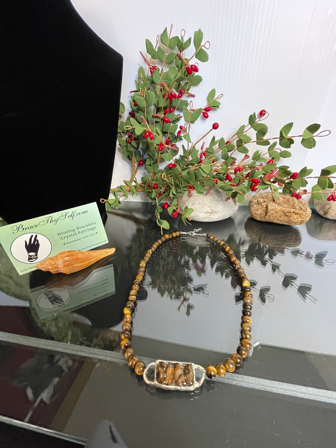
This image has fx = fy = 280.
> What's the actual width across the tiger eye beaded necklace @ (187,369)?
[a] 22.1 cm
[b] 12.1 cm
b
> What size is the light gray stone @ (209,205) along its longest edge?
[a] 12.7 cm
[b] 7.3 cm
b
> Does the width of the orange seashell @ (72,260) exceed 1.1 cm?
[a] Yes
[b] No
a
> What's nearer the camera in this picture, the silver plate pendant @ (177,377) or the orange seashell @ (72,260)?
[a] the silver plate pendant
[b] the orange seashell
a
